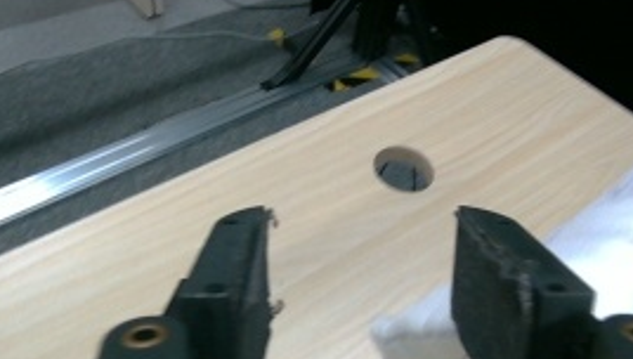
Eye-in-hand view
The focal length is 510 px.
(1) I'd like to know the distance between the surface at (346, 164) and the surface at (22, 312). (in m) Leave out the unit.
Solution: 0.240
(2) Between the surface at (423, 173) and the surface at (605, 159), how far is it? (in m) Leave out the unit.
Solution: 0.170
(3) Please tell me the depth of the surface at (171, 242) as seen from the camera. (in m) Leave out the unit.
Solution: 0.337
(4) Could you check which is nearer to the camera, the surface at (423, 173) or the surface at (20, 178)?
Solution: surface at (423, 173)
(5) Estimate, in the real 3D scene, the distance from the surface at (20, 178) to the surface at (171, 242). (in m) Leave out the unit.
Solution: 0.958
